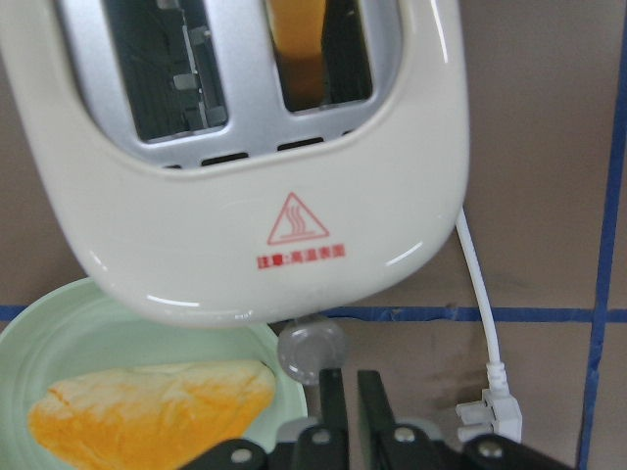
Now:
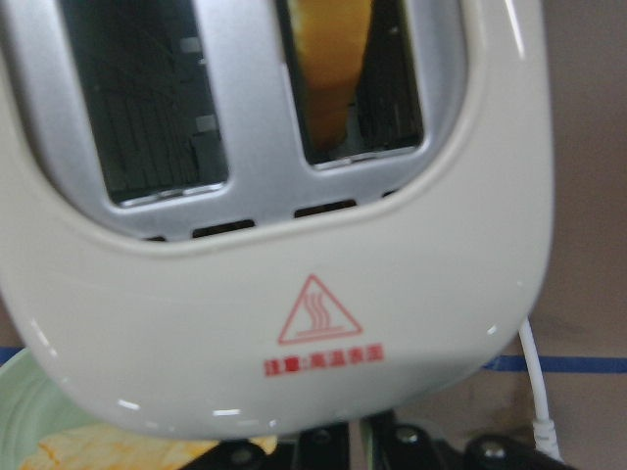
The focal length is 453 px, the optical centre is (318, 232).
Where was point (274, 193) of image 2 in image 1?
[262, 132]
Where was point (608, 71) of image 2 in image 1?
[546, 58]
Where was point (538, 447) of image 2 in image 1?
[491, 387]
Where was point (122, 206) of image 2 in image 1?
[148, 142]
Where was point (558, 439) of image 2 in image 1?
[508, 378]
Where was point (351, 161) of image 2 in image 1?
[319, 109]
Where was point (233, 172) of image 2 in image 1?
[231, 116]
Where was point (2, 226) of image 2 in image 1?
[57, 155]
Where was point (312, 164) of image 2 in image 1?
[290, 111]
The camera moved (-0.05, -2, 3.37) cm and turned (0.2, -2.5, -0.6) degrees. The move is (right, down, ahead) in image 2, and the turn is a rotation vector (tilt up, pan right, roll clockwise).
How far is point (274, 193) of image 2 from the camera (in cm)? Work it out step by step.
Match in image 1: (262, 132)
Lens distortion: small
Corrected for the turn = (262, 132) rotated by (-0.2, 2.5, 0.6) degrees = (283, 134)
Disparity in y = 134 - 193 = -59 px
Pixels from centre = 134 - 232 = -98 px
Depth = (focal length × move down - pixels from centre × move ahead) / disparity = (453 × (-2) - (-98) × 3.37) / (-59) = (-906 - (-330.26)) / (-59) = -575.74 / (-59) = 9.8 cm
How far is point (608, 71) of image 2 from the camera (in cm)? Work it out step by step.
Match in image 1: (546, 58)
Lens distortion: small
Corrected for the turn = (546, 58) rotated by (-0.2, 2.5, 0.6) degrees = (573, 58)
Disparity in x = 573 - 608 = -35 px
Pixels from centre = 573 - 318 = 255 px
Depth = (focal length × move right - pixels from centre × move ahead) / disparity = (453 × (-0.05) - 255 × 3.37) / (-35) = (-22.65 - 859.35) / (-35) = -882 / (-35) = 25.2 cm
